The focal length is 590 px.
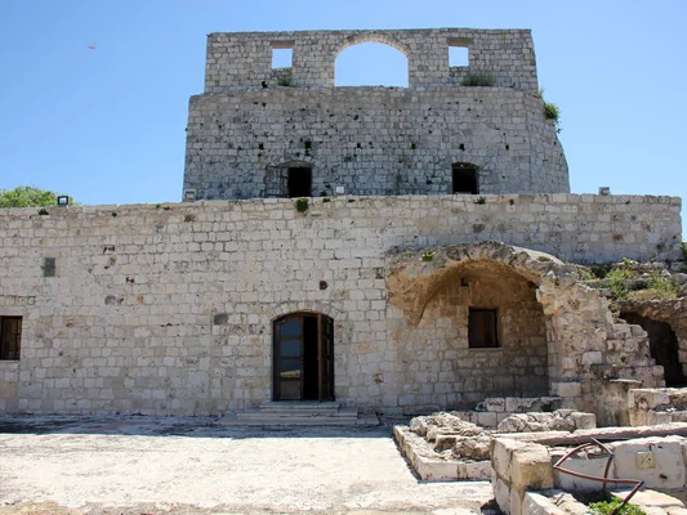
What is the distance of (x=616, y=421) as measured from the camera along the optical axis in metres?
9.27

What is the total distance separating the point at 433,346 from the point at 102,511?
744 centimetres

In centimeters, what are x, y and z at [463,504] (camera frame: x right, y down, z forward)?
(122, 251, 601)

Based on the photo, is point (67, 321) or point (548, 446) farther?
point (67, 321)

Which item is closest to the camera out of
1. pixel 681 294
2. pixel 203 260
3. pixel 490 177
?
pixel 681 294

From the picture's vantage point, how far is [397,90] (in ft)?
57.3

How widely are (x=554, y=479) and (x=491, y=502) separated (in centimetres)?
110

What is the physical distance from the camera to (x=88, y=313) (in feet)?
41.9

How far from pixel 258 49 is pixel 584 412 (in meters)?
14.0

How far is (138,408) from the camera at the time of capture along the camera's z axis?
12354mm

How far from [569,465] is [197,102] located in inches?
609

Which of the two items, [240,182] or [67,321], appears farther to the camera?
[240,182]

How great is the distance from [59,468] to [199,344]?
4.58 metres

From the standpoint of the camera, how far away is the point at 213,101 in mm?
17658

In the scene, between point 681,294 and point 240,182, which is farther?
point 240,182

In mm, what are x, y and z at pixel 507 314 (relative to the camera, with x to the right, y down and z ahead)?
(3455, 1209, 12449)

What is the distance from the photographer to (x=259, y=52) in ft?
59.3

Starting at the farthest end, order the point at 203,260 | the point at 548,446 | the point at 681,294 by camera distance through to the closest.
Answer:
the point at 203,260 > the point at 681,294 > the point at 548,446

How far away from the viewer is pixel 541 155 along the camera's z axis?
57.6 feet

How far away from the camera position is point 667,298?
10.6 m

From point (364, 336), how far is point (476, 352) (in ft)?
7.76

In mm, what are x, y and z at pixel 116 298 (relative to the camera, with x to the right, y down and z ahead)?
(-4811, 861, 12753)

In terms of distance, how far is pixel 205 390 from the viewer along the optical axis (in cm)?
1220
